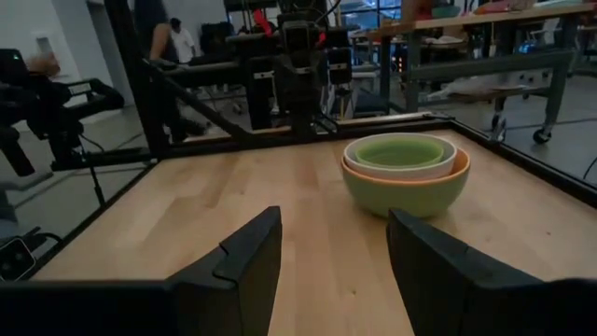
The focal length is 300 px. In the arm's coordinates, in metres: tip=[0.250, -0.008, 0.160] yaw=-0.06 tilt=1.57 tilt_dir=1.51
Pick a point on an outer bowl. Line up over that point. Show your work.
Outer bowl: at (405, 195)
Spot straight below the gripper: below the picture
Error right in the picture ≈ 0.104 m
Error up in the picture ≈ 0.234 m
Picture right, in the arm's axes = (cos(yaw), sin(yaw)) = (cos(-0.06), sin(-0.06)) = (0.998, -0.060)
Picture up, in the arm's axes = (-sin(yaw), cos(yaw)) = (0.060, 0.998)
Move = error right · picture right + error up · picture up = 0.104 · (0.998, -0.060) + 0.234 · (0.060, 0.998) = (0.118, 0.227) m
Target = tip + move = (0.250, -0.008) + (0.118, 0.227) = (0.368, 0.219) m
Distance to move = √(0.118² + 0.227²) = 0.256 m
Lined up before moving (within 0.02 m)? 0.256 ≥ 0.02, so no
